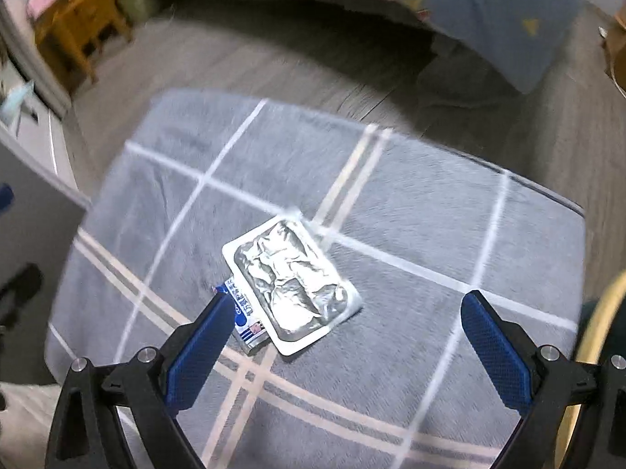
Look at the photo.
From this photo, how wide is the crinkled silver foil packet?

6.8 centimetres.

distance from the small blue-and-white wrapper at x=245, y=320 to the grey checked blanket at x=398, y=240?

12.7 centimetres.

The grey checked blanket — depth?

21.1 centimetres.

